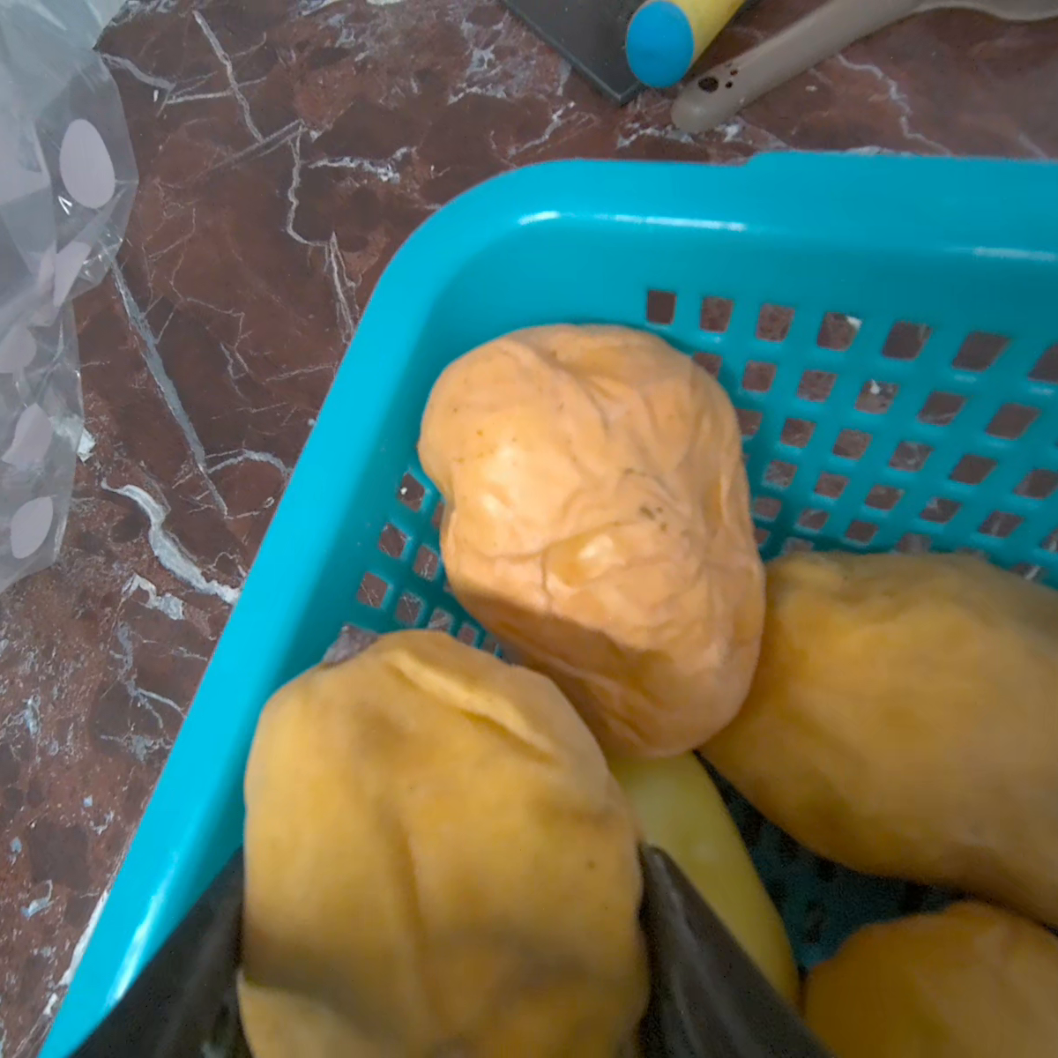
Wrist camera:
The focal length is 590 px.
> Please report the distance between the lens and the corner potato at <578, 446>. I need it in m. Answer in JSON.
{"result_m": 0.099}
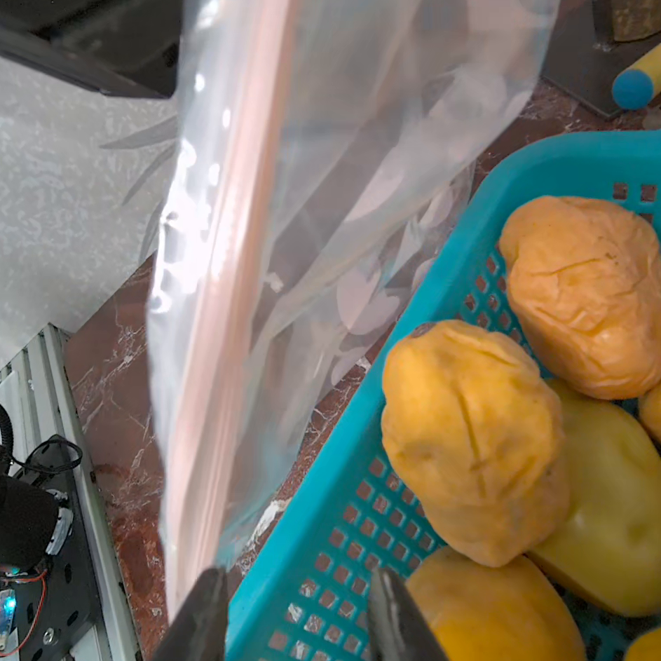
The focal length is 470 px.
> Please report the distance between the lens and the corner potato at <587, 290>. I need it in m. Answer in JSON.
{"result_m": 0.188}
